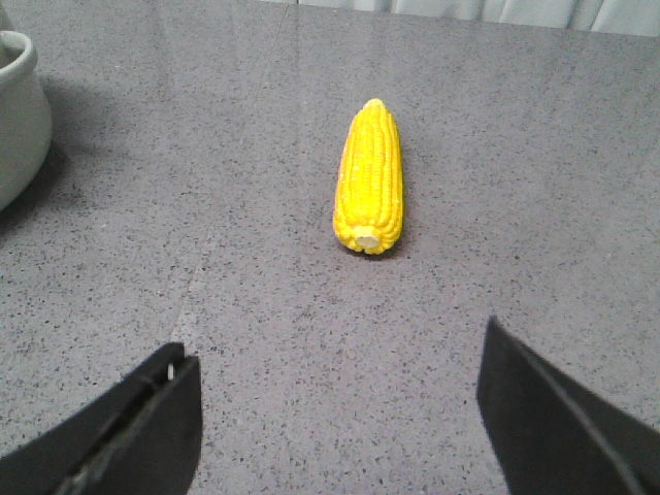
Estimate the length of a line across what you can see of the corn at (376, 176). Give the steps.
Real size ≈ 5.1 cm
Edge pixels: (338, 173), (404, 179)
Apparent size = √((404 − 338)² + (179 − 173)²) = 66 px
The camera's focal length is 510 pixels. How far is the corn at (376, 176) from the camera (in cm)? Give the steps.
Distance from the camera = focal length × real size / apparent size = 510 × 5.1 / 66 = 39.4 cm
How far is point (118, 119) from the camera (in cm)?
48.5
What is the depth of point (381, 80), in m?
0.560
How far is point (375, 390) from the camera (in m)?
0.310
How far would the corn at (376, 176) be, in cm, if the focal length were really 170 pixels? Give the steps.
Distance from the camera = focal length × real size / apparent size = 170 × 5.1 / 66 = 13.1 cm
